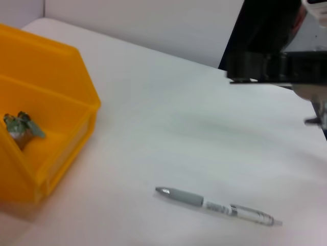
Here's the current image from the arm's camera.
(1) Compute the norm of the vector from the bin at (77, 102) to the wrapper at (20, 128). [m] No need to be exact.
Solution: 0.07 m
(2) The wrapper at (20, 128) closer than 0.5 m to the lens?
Solution: Yep
(3) Can you tell how far the bin at (77, 102) is from the camera (m)? No need to be exact.
Solution: 0.37 m
(4) how far away is point (93, 69) from the camera in this shot
[m] No need to be exact.
Solution: 0.56 m
(5) Measured from the camera, is point (105, 75) farther than point (34, 183)?
Solution: Yep
(6) Compute the depth of point (194, 228) in camera coordinates. [m] No need to be exact.
Solution: 0.34 m
(7) Tell me the distance from the camera to point (230, 233). [m] No need to be exact.
Solution: 0.34 m
(8) Could you estimate how far point (79, 179) is from the camera (m)? No need to be exact.
Solution: 0.36 m
